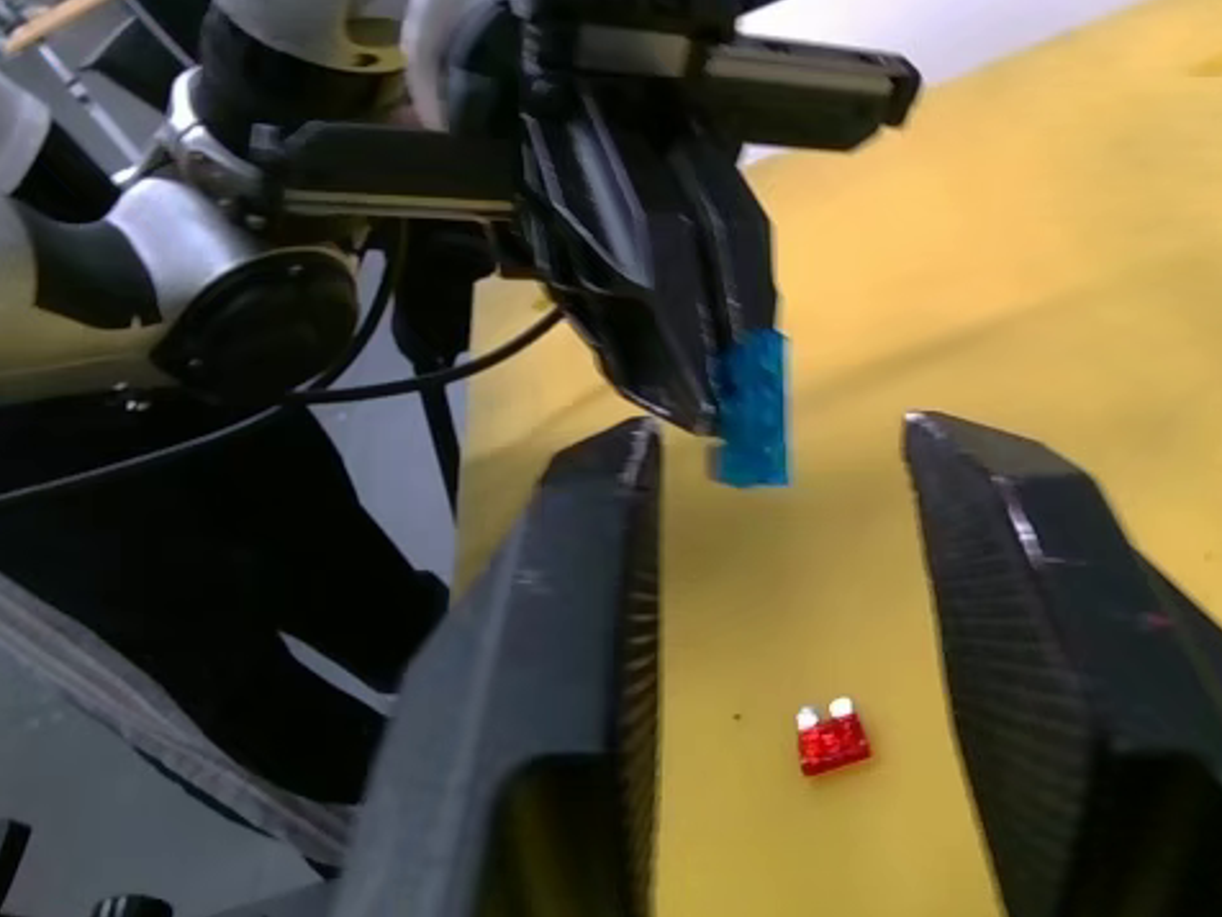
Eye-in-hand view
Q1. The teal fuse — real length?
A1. 20 millimetres.

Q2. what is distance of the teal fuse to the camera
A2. 126 millimetres.

